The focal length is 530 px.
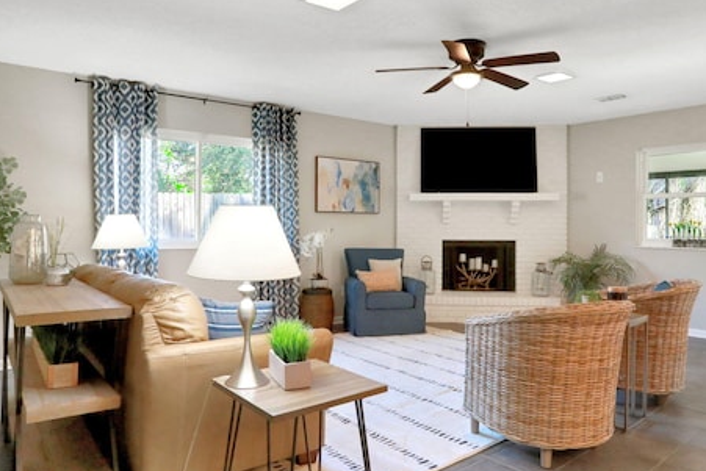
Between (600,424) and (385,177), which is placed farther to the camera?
(385,177)

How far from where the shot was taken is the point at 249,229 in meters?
1.98

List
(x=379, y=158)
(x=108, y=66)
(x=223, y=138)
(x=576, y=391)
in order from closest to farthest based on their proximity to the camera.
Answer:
1. (x=576, y=391)
2. (x=108, y=66)
3. (x=223, y=138)
4. (x=379, y=158)

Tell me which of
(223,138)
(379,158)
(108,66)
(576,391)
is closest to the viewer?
(576,391)

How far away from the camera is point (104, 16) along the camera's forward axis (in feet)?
10.8

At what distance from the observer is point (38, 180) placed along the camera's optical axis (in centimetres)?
442

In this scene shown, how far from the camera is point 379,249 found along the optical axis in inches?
248

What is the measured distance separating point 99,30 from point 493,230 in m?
4.98

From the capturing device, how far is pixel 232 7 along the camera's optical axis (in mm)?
3128

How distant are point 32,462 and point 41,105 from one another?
318 cm

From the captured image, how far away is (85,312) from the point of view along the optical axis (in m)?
1.98

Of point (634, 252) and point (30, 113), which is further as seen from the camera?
point (634, 252)

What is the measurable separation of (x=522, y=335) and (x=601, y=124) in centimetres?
475

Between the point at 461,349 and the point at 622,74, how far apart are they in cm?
281

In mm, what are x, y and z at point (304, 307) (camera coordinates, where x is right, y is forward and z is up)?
(-515, 5667, -766)

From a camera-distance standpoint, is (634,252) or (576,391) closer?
(576,391)

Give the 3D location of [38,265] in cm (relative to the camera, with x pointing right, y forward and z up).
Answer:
(-161, 275, -15)

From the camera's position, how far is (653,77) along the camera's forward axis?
449 centimetres

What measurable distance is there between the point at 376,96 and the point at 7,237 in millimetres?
3381

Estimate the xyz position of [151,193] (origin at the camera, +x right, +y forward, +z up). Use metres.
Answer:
(-1.88, 4.95, 0.40)

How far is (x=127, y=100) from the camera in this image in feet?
15.5

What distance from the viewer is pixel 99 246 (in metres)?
4.21

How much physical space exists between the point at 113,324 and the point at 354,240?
4089mm
